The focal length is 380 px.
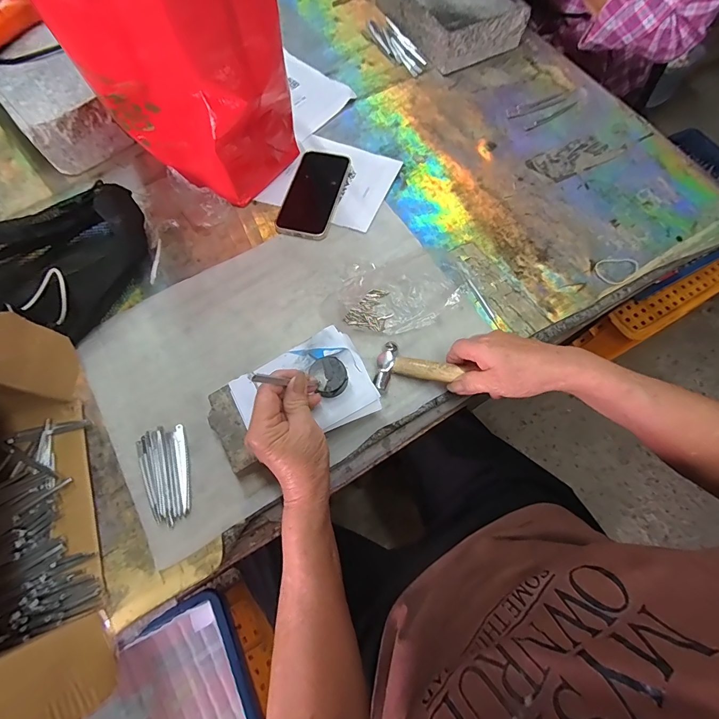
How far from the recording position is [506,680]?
23.0cm

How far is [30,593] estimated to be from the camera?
0.35 m

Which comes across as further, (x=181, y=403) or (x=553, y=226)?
(x=553, y=226)

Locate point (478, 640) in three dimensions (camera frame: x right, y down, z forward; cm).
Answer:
(8.6, 20.4, 27.4)

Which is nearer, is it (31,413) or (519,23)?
(31,413)

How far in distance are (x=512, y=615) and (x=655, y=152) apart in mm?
635

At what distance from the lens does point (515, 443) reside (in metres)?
0.93

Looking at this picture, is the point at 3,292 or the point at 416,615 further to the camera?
the point at 3,292

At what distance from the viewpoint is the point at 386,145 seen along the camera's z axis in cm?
56.7

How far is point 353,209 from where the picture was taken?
1.721 ft

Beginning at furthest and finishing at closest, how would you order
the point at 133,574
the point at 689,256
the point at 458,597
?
the point at 689,256 → the point at 133,574 → the point at 458,597

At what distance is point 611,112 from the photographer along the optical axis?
0.58 m

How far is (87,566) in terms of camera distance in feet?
1.22

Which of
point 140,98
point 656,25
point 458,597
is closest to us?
point 458,597

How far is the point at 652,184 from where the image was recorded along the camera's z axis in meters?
0.53

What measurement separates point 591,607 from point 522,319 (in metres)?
0.31

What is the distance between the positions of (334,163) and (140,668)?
0.80 meters

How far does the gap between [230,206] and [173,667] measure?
2.209 feet

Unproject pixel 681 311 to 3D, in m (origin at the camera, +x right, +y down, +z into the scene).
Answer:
(0.656, -0.098, 0.768)

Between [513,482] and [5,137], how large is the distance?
0.88 metres

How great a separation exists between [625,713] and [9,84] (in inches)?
33.98

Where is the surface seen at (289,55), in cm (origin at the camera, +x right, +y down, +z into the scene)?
(-11.7, -51.2, 63.5)

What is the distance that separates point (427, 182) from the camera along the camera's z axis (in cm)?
54.2
